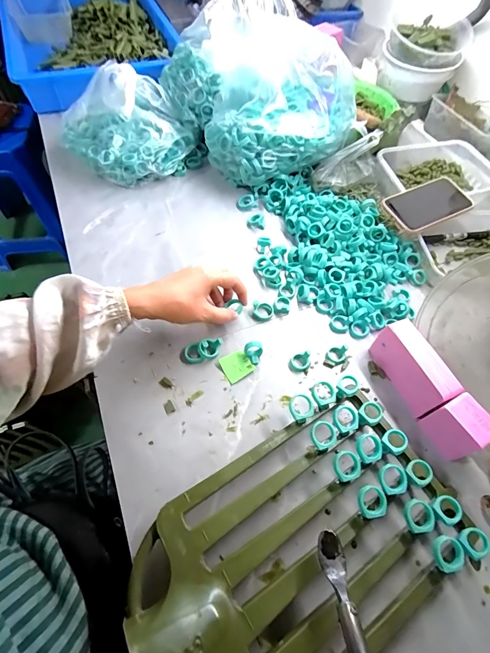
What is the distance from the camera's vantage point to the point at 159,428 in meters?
0.40

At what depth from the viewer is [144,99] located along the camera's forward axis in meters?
0.61

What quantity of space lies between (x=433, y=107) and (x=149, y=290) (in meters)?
0.79

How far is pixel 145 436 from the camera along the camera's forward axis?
1.303 ft

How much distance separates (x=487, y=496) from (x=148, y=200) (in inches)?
26.04

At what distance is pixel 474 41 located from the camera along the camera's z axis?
0.72m

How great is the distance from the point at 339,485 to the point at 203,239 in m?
0.42

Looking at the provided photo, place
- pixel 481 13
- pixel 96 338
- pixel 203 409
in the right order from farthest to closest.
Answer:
pixel 481 13, pixel 203 409, pixel 96 338

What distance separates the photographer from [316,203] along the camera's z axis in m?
0.57

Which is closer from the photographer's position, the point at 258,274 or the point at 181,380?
the point at 181,380

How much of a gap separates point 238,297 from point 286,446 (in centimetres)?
20.7

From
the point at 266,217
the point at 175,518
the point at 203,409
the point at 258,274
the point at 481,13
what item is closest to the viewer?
the point at 175,518

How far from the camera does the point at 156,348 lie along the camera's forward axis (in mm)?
457

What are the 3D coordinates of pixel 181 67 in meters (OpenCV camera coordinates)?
(-0.116, -0.477, 0.623)

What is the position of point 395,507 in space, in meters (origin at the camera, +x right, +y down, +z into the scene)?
(0.170, 0.205, 0.382)

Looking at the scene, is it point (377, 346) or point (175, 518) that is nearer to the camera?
point (175, 518)

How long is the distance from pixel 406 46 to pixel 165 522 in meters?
0.93

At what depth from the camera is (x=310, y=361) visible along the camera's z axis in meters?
0.46

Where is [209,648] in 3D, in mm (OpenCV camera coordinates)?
(-29, 258, 271)

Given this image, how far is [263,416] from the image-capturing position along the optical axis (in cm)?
42.3

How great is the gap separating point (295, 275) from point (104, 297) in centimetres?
29.4

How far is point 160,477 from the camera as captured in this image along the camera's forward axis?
37.9 cm

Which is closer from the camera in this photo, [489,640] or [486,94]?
[489,640]
